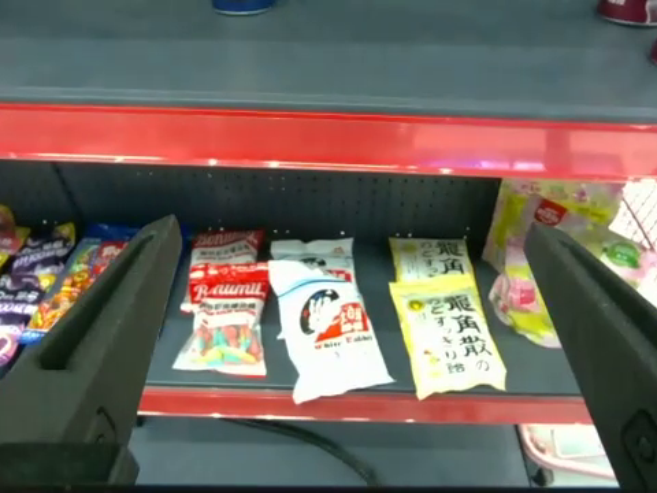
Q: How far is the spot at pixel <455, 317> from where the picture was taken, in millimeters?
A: 623 mm
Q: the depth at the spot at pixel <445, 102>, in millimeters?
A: 306 mm
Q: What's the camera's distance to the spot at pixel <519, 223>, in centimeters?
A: 59.0 cm
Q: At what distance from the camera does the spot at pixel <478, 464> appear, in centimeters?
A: 84.3 cm
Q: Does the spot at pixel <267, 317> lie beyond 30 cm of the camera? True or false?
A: true
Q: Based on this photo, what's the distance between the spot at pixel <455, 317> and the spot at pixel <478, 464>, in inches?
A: 15.7 in
